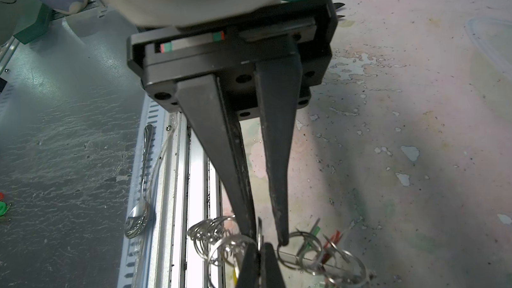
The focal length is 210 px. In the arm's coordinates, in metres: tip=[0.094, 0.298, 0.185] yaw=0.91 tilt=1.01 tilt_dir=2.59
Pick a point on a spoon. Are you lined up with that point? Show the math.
Spoon: at (136, 221)
Going straight down, the gripper lands at: (282, 261)
Error right in the picture ≈ -0.185 m
Error up in the picture ≈ 0.044 m
Picture right, in the arm's axes = (cos(yaw), sin(yaw)) = (cos(0.91), sin(0.91)) = (0.614, 0.790)
Picture up, in the arm's axes = (-sin(yaw), cos(yaw)) = (-0.790, 0.614)
Move = error right * picture right + error up * picture up = -0.185 * (0.614, 0.790) + 0.044 * (-0.790, 0.614) = (-0.148, -0.119) m
New position = tip + move = (0.094, 0.298) + (-0.148, -0.119) = (-0.054, 0.179) m
Length of the move = sqrt((-0.148)^2 + (-0.119)^2) = 0.190 m
Lined up (within 0.02 m)? 0.190 >= 0.02, so no
